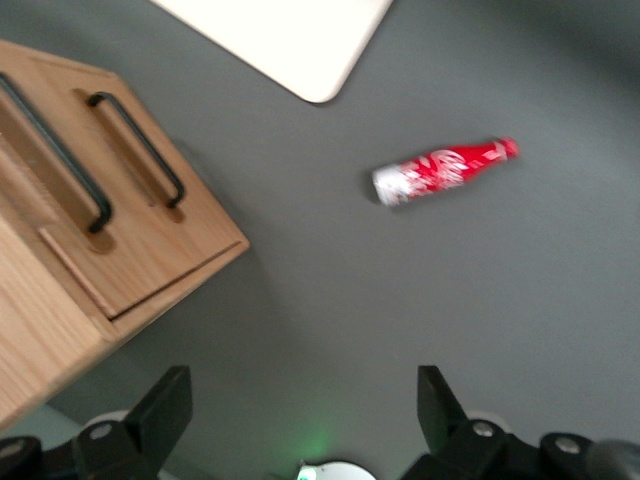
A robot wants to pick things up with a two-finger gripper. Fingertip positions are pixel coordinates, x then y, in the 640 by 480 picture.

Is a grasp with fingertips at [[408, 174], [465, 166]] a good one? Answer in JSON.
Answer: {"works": false, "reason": "too_narrow"}

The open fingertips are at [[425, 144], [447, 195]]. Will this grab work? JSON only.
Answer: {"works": true}

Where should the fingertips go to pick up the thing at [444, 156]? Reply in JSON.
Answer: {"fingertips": [[438, 143], [451, 192]]}

